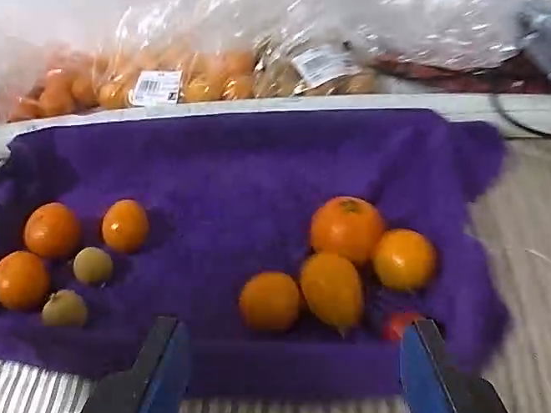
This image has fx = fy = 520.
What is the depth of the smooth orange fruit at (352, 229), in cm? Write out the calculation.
Real size ≈ 4.1 cm
Edges: (313, 215), (379, 239)
Size in the image = √((379 − 313)² + (239 − 215)²) = 70 px
Depth = focal length × real size ÷ size in the image = 520 × 4.1 ÷ 70 = 30.5 cm
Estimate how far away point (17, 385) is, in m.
0.267
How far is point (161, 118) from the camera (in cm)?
40.5
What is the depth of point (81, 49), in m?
0.541
